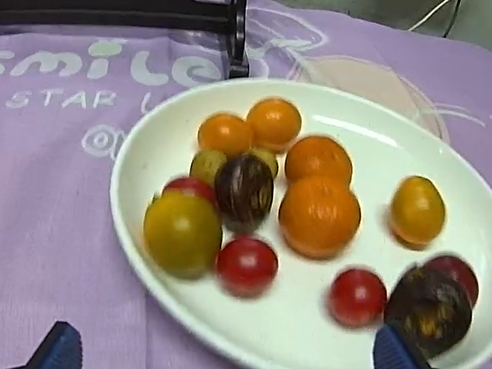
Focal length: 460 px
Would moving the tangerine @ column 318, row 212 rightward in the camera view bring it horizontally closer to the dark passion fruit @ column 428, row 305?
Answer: yes
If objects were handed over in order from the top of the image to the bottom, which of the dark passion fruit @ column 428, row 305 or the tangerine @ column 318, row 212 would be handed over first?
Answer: the tangerine
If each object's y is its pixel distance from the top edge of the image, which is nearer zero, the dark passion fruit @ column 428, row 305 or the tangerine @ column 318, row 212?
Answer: the tangerine
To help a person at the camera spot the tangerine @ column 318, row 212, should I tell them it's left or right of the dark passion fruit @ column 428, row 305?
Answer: left
